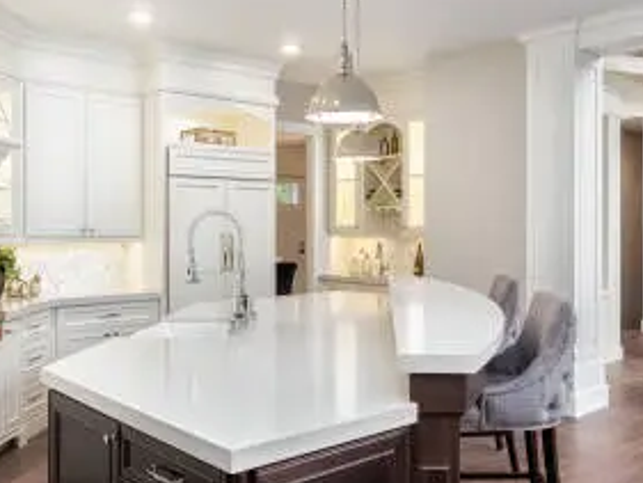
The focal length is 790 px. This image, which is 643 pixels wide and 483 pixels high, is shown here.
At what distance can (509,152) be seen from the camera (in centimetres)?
591

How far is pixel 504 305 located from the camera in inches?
172

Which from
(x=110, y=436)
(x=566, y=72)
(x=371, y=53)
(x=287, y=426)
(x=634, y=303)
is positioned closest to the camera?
(x=287, y=426)

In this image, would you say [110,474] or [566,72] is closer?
[110,474]

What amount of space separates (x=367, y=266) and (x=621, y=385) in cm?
268

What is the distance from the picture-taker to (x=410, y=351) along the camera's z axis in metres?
2.18

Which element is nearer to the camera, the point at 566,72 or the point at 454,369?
the point at 454,369

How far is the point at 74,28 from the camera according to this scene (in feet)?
19.3

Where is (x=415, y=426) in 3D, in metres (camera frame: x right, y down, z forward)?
(0.27, 0.52, 2.18)

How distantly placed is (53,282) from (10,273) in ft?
2.36

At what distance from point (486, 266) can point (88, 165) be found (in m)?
3.11

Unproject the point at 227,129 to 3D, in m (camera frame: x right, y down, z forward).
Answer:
(-0.82, -1.00, 7.28)

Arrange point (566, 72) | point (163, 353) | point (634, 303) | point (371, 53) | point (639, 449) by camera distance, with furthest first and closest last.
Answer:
point (634, 303), point (371, 53), point (566, 72), point (639, 449), point (163, 353)

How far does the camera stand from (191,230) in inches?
254

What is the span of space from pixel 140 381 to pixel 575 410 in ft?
12.8

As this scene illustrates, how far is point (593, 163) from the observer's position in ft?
18.4

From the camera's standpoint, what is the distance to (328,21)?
220 inches

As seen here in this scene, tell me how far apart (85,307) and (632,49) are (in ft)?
13.9

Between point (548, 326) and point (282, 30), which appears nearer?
point (548, 326)

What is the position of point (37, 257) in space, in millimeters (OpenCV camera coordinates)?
(-2084, 130, 6119)

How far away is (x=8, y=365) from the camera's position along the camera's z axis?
5.01 metres

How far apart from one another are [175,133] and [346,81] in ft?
10.2

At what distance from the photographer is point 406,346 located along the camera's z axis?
226 cm
